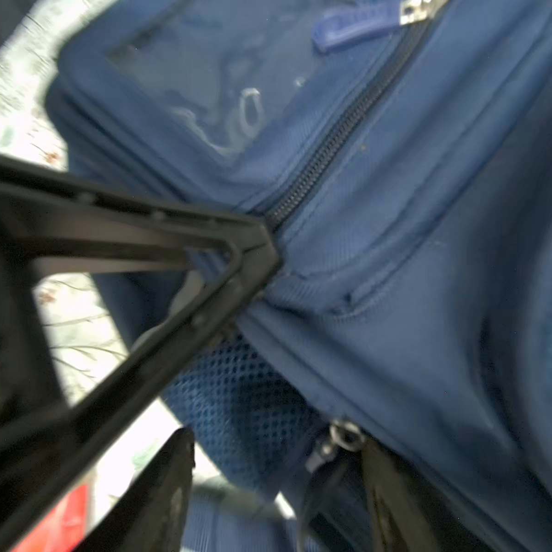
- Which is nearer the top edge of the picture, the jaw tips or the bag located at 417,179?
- the bag located at 417,179
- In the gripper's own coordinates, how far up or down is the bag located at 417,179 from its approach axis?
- up 6.9 cm
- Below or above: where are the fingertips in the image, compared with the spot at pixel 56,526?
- above
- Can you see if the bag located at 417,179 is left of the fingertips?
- no
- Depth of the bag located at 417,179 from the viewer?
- about 8.9 cm
